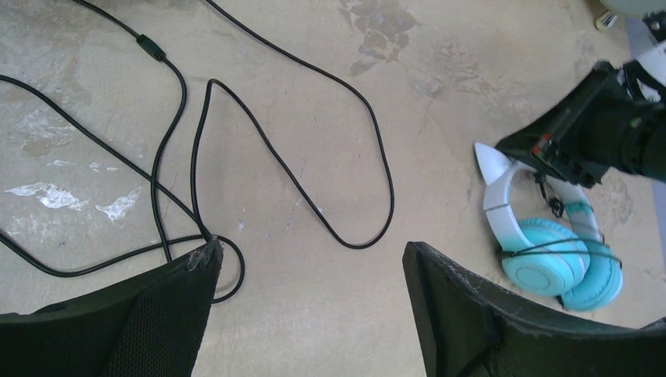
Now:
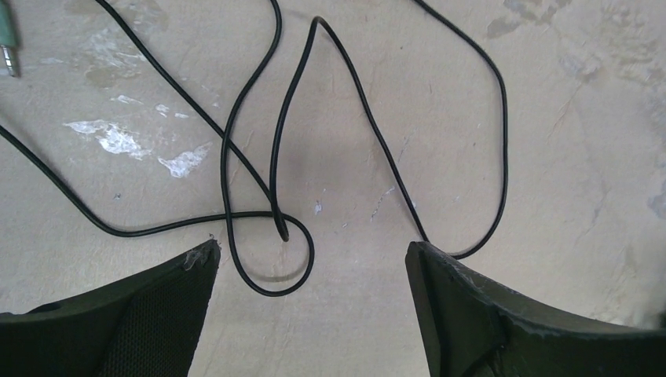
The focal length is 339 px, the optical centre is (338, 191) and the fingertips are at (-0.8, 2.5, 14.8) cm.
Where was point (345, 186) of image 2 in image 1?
[260, 204]
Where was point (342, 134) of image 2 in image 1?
[250, 164]
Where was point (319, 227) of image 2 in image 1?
[245, 241]
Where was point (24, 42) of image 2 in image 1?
out of view
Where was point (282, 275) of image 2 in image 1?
[220, 286]
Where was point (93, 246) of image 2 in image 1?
[43, 291]
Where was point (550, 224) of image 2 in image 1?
[435, 207]
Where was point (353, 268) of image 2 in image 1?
[280, 270]
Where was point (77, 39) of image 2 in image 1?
[11, 121]
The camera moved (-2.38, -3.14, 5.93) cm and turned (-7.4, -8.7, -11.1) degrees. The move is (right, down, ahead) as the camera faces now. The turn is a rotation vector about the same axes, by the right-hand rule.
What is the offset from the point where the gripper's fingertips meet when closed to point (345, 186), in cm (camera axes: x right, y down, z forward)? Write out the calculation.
In image 1: (260, 204)
Lens distortion: small
Without the rotation = (260, 204) rotated by (7.4, 8.7, 11.1) degrees = (315, 150)
Parallax in y = 150 − 186 = -36 px
Pixels from centre = 150 − 191 = -41 px
Depth = (focal length × move down − pixels from centre × move ahead) / parallax = (339 × (-3.14) − (-41) × 5.93) / (-36) = (-1064.46 − (-243.13)) / (-36) = -821.33 / (-36) = 22.8 cm
Right of the camera = (x − centre x) × depth / focal length = (345 − 338) × 22.8 / 339 = 0.5 cm
Down from the camera = (y − centre y) × depth / focal length = (186 − 191) × 22.8 / 339 = -0.3 cm
Offset = (right, down, depth) − fingertips = (0.5, -0.3, 22.8) − (-0.8, 2.5, 14.8) = (1.3, -2.8, 8.0) cm
Is that point where the fingertips would close? no
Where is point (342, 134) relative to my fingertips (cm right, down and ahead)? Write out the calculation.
In image 1: (250, 164)
Lens distortion: small
Without the rotation = (250, 164) rotated by (7.4, 8.7, 11.1) degrees = (313, 109)
Parallax in x = 313 − 342 = -29 px
Pixels from centre = 313 − 338 = -25 px
Depth = (focal length × move right − pixels from centre × move ahead) / parallax = (339 × (-2.38) − (-25) × 5.93) / (-29) = (-806.82 − (-148.25)) / (-29) = -658.57 / (-29) = 22.7 cm
Right of the camera = (x − centre x) × depth / focal length = (342 − 338) × 22.7 / 339 = 0.3 cm
Down from the camera = (y − centre y) × depth / focal length = (134 − 191) × 22.7 / 339 = -3.8 cm
Offset = (right, down, depth) − fingertips = (0.3, -3.8, 22.7) − (-0.8, 2.5, 14.8) = (1.1, -6.3, 7.9) cm
Is that point where the fingertips would close? no
